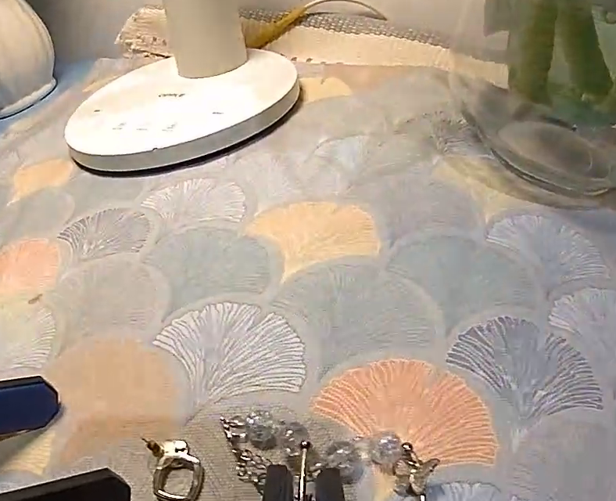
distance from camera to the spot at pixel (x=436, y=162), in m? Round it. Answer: 0.24 meters.
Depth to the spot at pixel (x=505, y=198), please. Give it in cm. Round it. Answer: 22 centimeters.
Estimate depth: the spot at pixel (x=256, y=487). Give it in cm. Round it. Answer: 13 centimeters.
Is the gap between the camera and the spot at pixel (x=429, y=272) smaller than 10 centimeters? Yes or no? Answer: No.
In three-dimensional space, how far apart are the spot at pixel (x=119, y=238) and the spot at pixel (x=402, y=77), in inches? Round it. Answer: 8 inches.
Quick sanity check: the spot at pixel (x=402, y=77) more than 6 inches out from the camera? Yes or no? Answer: Yes.
